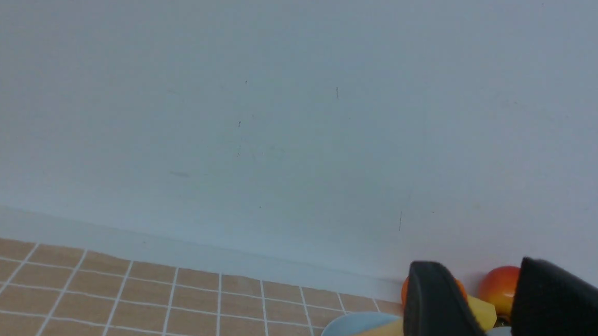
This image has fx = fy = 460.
Find the distance between the spot at (358, 243) and the spot at (178, 30). Answer in inches. Format: JSON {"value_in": 13.2}
Estimate the distance between the camera and the spot at (358, 243). Answer in inches. Format: JSON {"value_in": 23.8}
From this vantage point, how far off is the spot at (353, 108) (inches)? Format: JSON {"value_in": 21.5}
Given 30 in, is the spot at (178, 30) nearer the camera than that? Format: JSON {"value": true}
Distance of the spot at (211, 279) relative to the spot at (142, 110) (inches)? Format: JSON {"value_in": 8.0}
Distance of the spot at (124, 26) from the lens (inches)? Format: JSON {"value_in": 19.1}
is the spot at (437, 223) nearer to camera compared to the spot at (142, 110)
Format: JSON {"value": false}
